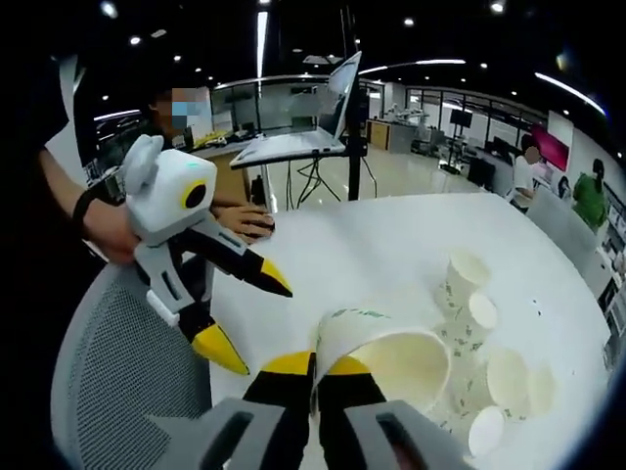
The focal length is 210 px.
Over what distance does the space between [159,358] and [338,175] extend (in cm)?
275.3

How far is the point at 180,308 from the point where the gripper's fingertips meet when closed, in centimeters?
11.5

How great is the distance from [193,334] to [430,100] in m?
6.121

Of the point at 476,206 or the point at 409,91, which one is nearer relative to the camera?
the point at 476,206

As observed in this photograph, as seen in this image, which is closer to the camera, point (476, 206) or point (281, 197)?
point (476, 206)

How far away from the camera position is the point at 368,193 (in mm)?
2212

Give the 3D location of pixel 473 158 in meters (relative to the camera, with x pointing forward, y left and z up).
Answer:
(2.695, -2.992, 1.719)

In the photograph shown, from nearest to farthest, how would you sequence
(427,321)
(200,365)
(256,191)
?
(200,365) < (427,321) < (256,191)

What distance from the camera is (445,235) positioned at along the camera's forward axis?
1.418ft

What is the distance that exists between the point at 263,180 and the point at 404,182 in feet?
6.232

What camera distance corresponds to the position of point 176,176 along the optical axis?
0.392 feet

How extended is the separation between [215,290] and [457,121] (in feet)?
13.355

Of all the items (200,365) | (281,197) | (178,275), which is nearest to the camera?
(178,275)

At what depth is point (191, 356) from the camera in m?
0.213

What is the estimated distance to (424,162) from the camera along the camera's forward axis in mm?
3544

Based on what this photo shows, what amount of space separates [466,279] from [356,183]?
48.9cm

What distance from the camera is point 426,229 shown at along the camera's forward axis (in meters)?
0.448

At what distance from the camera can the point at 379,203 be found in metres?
0.547

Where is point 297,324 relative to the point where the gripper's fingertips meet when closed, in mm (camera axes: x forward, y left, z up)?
(144, 34, -49)

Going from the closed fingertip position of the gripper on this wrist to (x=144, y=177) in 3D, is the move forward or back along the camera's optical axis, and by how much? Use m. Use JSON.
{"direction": "back", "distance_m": 0.021}

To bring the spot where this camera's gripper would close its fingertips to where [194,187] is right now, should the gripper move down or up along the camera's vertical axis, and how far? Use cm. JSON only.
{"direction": "up", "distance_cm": 10.4}

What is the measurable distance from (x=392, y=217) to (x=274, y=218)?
0.962ft

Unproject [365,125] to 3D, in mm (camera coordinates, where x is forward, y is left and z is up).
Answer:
(4284, -1257, 3050)

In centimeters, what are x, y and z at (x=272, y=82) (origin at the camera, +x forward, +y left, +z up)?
(400.7, 110.2, 440.4)

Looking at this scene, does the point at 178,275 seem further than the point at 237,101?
No

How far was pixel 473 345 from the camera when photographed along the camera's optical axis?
0.177 metres

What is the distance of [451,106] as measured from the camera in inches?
128.35
